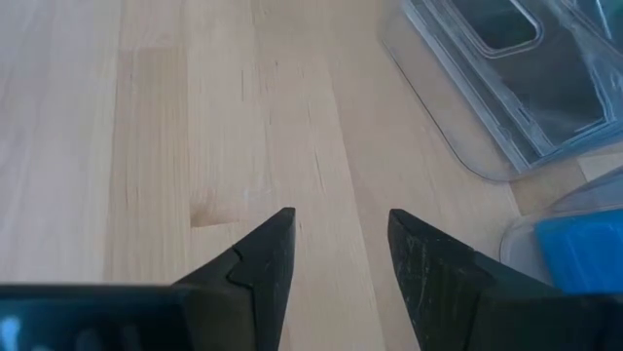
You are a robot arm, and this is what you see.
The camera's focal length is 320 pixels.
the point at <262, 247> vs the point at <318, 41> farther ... point at <318, 41>
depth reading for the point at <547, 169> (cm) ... 19.4
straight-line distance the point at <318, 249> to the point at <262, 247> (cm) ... 10.3
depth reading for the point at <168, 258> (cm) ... 17.1
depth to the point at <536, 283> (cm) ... 6.0
